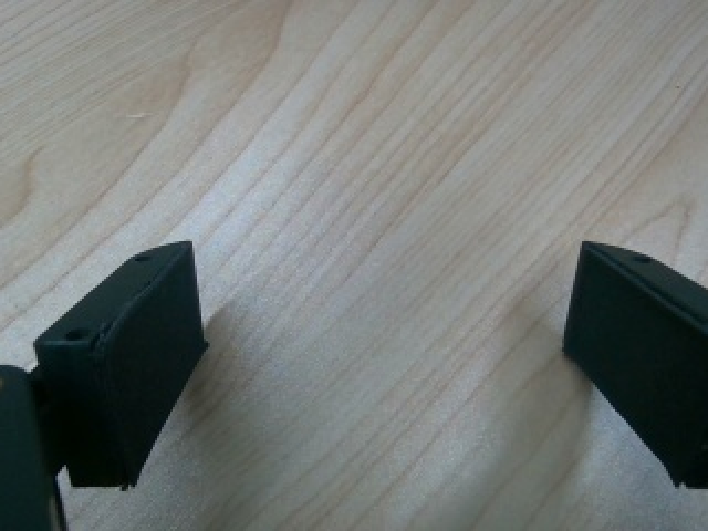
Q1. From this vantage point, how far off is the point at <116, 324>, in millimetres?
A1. 64

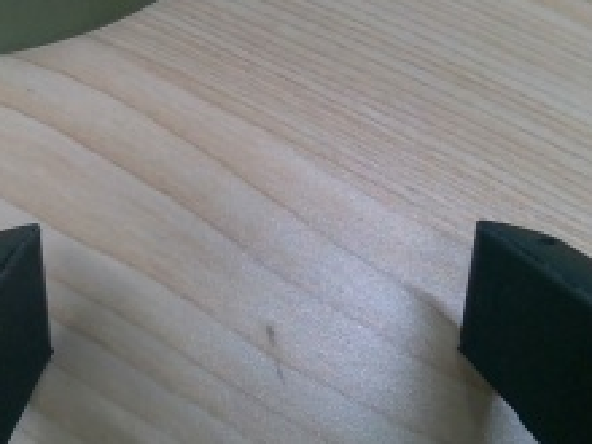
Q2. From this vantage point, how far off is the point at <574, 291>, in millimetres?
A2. 72

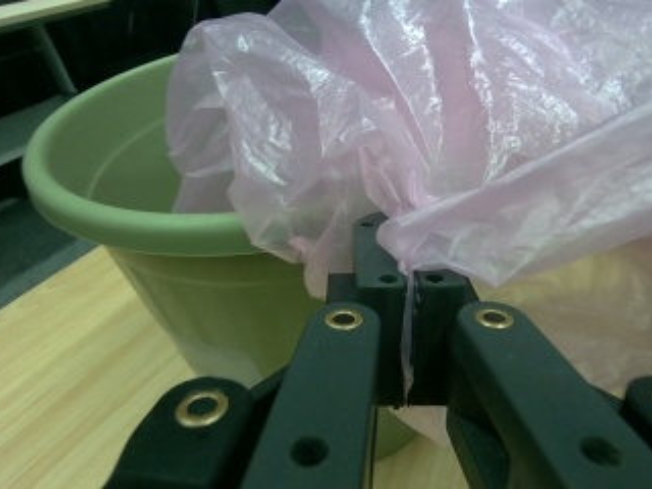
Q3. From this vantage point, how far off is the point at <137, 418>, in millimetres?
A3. 308

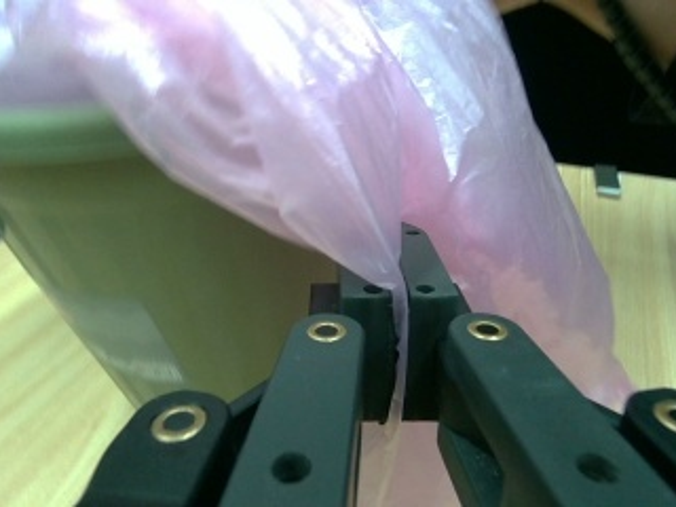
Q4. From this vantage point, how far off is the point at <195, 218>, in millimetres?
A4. 137

